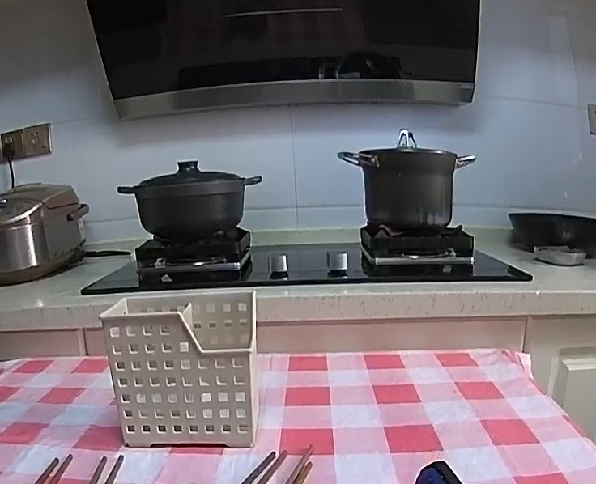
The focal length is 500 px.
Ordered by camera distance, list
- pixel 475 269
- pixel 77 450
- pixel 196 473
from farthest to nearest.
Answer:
pixel 475 269, pixel 77 450, pixel 196 473

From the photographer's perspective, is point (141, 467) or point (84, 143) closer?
point (141, 467)

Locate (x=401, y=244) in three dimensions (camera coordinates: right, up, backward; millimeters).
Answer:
(203, -1, -973)

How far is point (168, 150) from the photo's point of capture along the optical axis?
1321 millimetres

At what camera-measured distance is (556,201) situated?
1.336m

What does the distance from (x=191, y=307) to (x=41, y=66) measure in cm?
114.3

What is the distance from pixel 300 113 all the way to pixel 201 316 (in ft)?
2.919

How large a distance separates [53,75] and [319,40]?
2.511ft

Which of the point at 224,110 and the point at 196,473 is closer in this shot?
the point at 196,473

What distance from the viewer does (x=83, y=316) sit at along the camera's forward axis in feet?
2.463

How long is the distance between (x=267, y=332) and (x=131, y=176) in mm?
772

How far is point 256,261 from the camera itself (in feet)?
3.398

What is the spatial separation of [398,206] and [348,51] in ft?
1.395

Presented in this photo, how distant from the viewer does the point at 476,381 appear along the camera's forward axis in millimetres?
634

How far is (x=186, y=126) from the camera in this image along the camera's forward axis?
1.313 meters

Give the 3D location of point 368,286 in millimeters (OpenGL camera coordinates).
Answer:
(113, -69, -796)

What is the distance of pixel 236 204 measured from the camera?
40.49 inches

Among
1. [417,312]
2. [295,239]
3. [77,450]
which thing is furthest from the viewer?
[295,239]

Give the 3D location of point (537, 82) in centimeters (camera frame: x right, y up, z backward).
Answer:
(70.6, 48.3, -129.6)

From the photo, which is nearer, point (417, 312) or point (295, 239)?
point (417, 312)

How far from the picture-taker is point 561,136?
131.3cm

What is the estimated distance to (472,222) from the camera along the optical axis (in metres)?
1.347

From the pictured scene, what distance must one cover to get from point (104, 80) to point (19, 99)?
27.8 cm
